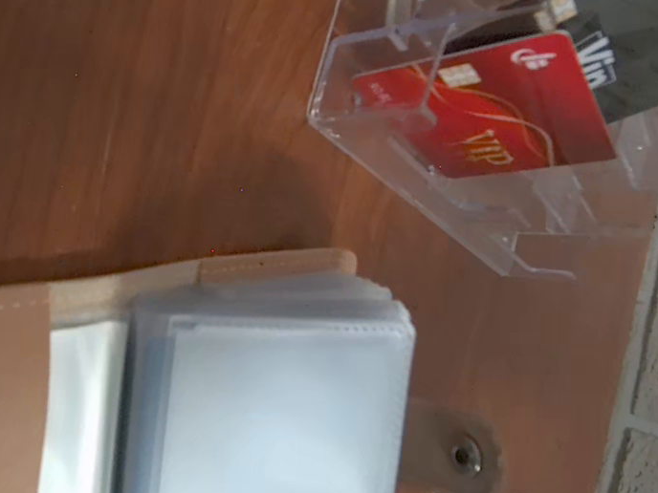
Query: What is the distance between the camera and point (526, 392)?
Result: 411 mm
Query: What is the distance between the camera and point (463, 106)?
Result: 190 mm
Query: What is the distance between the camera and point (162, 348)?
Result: 123 mm
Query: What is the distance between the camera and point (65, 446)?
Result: 121 mm
